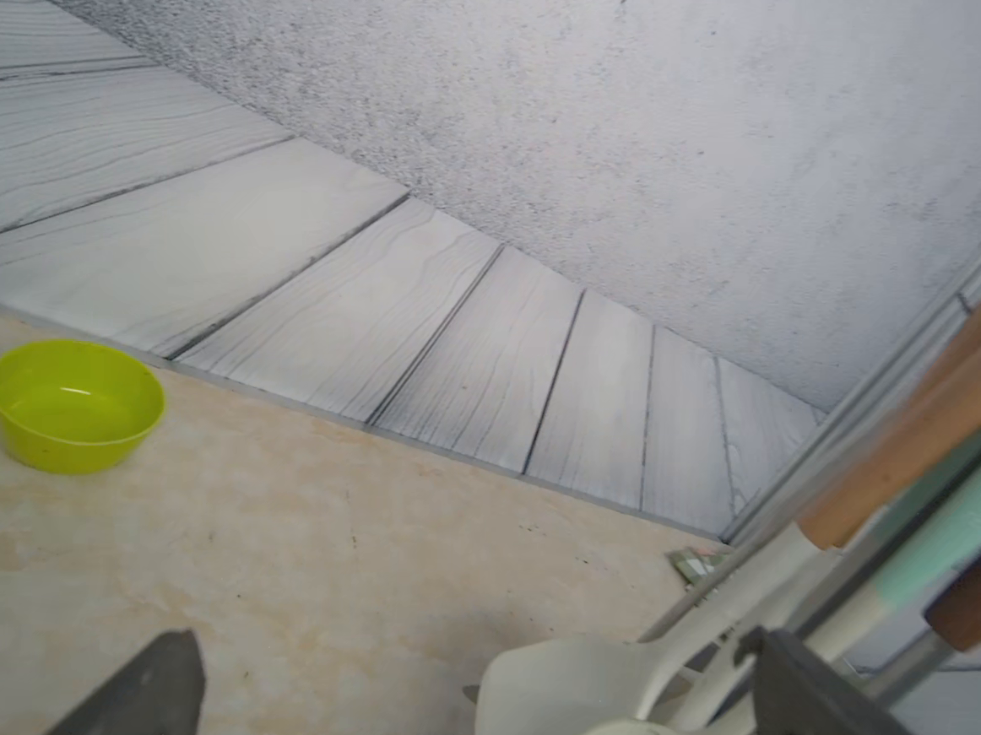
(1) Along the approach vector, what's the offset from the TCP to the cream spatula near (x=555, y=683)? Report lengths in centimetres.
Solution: 14.9 centimetres.
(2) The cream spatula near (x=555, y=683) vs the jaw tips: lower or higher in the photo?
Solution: Lower.
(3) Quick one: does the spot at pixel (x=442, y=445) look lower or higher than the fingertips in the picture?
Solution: Higher.
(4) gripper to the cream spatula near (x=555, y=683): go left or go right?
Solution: Right.
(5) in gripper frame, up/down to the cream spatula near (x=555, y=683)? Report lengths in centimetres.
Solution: 24.3 centimetres down.
